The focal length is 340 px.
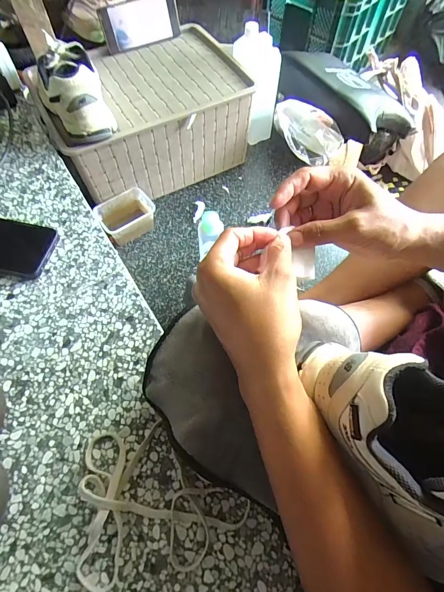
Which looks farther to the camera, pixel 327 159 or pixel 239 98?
pixel 327 159

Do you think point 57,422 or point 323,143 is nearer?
point 57,422

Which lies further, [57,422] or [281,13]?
[281,13]

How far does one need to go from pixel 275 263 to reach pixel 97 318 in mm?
257

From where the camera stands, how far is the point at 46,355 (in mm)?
402

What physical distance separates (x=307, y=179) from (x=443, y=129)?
53.35 inches

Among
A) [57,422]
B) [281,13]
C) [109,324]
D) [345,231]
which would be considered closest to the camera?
[345,231]

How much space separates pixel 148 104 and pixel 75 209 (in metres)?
0.28

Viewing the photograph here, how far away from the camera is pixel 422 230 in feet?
1.04

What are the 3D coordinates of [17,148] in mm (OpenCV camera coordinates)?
(-340, -244, 570)

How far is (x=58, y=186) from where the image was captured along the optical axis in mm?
528

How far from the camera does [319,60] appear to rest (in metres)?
0.79

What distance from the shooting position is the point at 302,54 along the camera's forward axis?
76.6 centimetres

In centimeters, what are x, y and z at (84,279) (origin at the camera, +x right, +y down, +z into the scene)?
(-18.1, -2.1, 45.1)

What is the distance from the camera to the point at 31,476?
34.2 centimetres

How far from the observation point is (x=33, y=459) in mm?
349

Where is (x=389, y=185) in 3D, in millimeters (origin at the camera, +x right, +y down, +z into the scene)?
(470, -310, 964)

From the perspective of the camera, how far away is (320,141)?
74.1 centimetres

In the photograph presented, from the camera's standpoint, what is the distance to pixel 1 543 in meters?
0.32

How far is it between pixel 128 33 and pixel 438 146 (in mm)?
1222

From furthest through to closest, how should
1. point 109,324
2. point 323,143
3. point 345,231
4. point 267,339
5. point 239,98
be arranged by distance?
1. point 323,143
2. point 239,98
3. point 109,324
4. point 345,231
5. point 267,339

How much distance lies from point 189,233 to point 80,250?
274 millimetres

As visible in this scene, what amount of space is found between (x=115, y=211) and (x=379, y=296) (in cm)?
51.8
